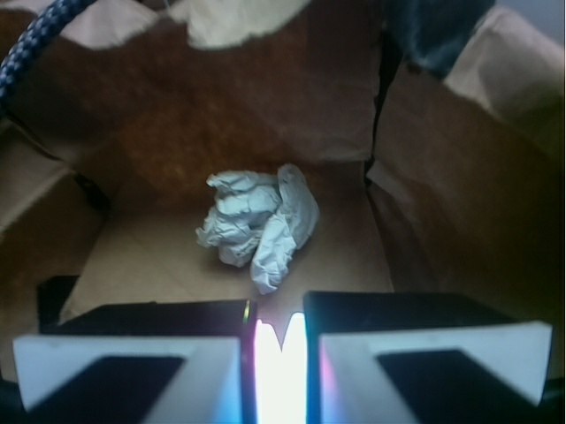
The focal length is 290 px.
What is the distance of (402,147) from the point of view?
117 mm

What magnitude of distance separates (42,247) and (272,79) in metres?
0.13

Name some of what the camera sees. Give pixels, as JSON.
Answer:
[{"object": "white paper", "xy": [261, 222]}]

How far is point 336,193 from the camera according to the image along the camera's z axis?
0.17 metres

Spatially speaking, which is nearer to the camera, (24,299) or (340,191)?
(24,299)

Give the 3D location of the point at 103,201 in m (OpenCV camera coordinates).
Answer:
(-0.094, -0.008, 0.163)

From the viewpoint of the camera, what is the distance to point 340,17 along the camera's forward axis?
96 mm

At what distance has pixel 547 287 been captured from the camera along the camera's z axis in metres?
0.08

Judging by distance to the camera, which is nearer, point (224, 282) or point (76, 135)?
point (76, 135)

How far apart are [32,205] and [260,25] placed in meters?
0.11

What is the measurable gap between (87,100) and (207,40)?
71 millimetres

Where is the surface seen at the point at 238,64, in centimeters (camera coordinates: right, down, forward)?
(-1.3, -6.4, 12.0)

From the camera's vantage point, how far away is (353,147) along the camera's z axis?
0.457ft

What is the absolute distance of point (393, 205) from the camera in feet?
0.48

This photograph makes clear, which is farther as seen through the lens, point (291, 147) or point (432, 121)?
point (291, 147)

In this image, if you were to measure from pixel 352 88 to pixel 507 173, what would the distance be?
64mm

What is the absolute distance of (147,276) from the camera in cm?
14.7

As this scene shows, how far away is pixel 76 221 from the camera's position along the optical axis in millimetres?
148
